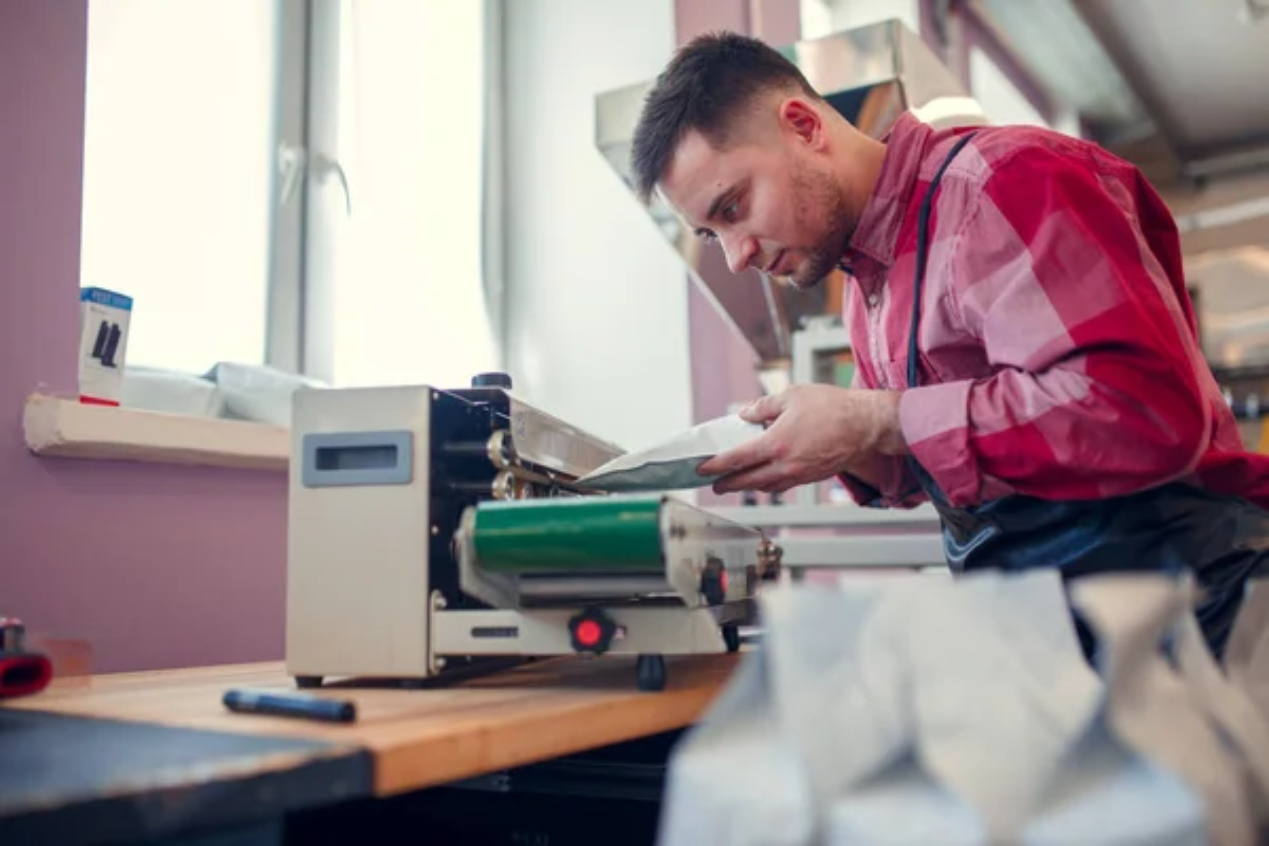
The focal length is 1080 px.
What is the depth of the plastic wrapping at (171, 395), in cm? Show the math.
Opposite edges: (121, 387), (222, 399)
Real size across the view ≈ 13.8 cm
Size in the image = √((222 - 121)² + (399 - 387)²) = 102 px
Depth = focal length · real size / size in the image = 1080 · 13.8 / 102 = 146.1 cm
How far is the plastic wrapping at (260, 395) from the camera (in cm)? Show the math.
Opposite edges: (214, 366), (325, 387)
Real size across the view ≈ 15.9 cm
Size in the image = √((325 - 214)² + (387 - 366)²) = 113 px
Depth = focal length · real size / size in the image = 1080 · 15.9 / 113 = 152.0 cm
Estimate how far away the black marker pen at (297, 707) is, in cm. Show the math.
Opposite edges: (221, 698), (356, 712)
Real size across the view ≈ 8.9 cm
Size in the image = √((356 - 221)² + (712 - 698)²) = 136 px
Depth = focal length · real size / size in the image = 1080 · 8.9 / 136 = 70.7 cm
